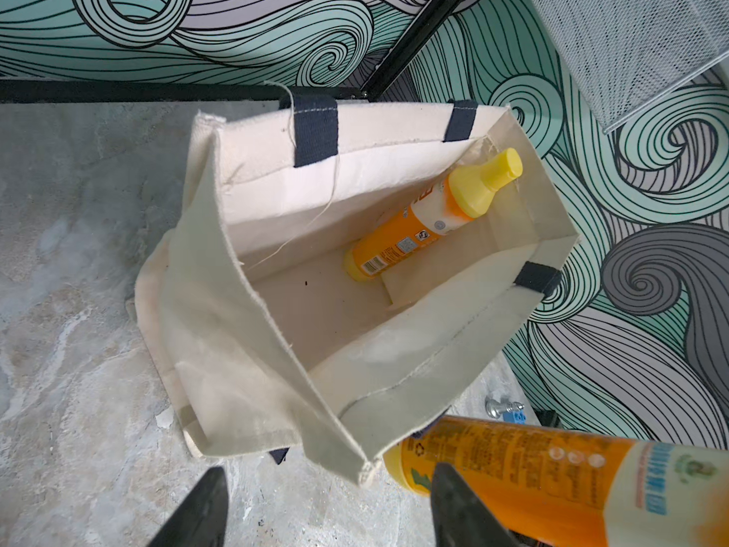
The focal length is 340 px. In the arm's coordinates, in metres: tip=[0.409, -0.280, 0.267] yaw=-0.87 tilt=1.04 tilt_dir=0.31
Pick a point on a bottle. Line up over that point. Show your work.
Bottle: pixel (457, 199)
Spot straight below the gripper: (164, 465)
Gap right in the image ≈ 0.197 m
Gap up in the image ≈ 0.224 m
Image right, in the arm's axes = (cos(yaw), sin(yaw)) = (cos(-0.87), sin(-0.87)) = (0.645, -0.764)
Image up, in the arm's axes = (-sin(yaw), cos(yaw)) = (0.764, 0.645)
Move = gap right × image right + gap up × image up = 0.197 × (0.645, -0.764) + 0.224 × (0.764, 0.645) = (0.298, -0.006) m
Target = tip + move = (0.409, -0.280) + (0.298, -0.006) = (0.707, -0.286) m
Length of the move = √(0.298² + (-0.006)²) = 0.298 m
Already lined up (within 0.02 m)? 0.298 ≥ 0.02, so no
